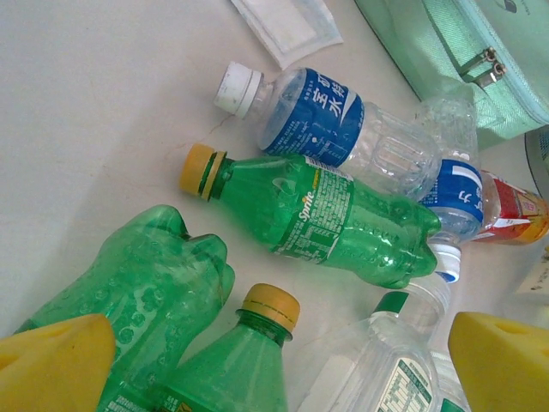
Input: If a robot told to pick up whichever of the crushed green bottle at x=160, y=282 or the white packet at x=294, y=29 is on the right grabbed the wrong one, which did it grab?
Output: the crushed green bottle
Input: Suppose the crushed green bottle at x=160, y=282 and the white packet at x=294, y=29 switched positions. On which side of the white packet at x=294, y=29 would the crushed green bottle at x=160, y=282 then be, right or left?
Output: right
Input: With only the camera's flash lighting them and equally reflective surfaces, which should I tell someone will look brighter, the white packet at x=294, y=29 or the green Sprite bottle at x=305, y=209?
Output: the green Sprite bottle
